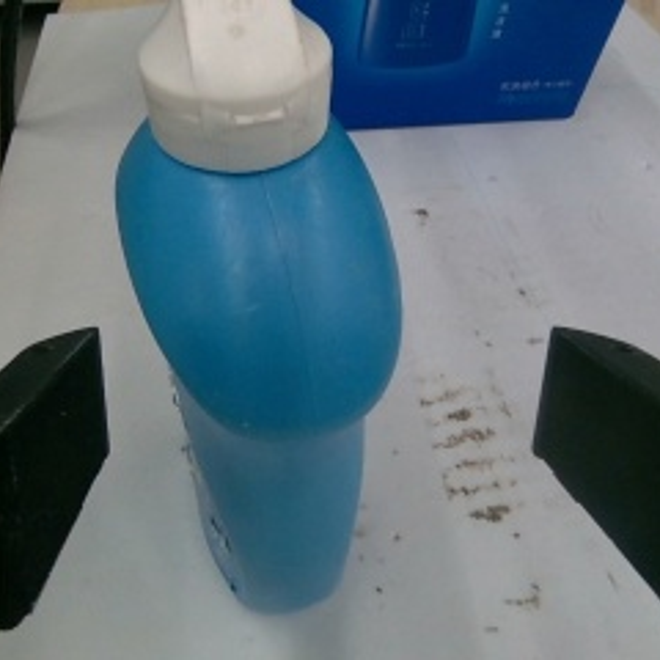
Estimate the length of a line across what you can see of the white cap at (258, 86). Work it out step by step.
Physical size ≈ 3.0 cm
Edges: (144, 86), (328, 86)
Size in pixels = 328 − 144 = 184 px
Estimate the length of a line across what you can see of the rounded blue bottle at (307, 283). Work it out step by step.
Physical size ≈ 4.7 cm
Edges: (151, 328), (394, 259)
Size in pixels = √((394 − 151)² + (328 − 259)²) = 253 px
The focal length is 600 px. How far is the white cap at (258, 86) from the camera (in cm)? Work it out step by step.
Depth = focal length × physical size ÷ size in pixels = 600 × 3.0 ÷ 184 = 9.8 cm
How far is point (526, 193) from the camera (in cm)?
36.0
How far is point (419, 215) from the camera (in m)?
0.350
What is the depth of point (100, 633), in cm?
21.6
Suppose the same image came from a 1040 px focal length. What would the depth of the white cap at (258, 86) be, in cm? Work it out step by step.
Depth = focal length × physical size ÷ size in pixels = 1040 × 3.0 ÷ 184 = 17.0 cm
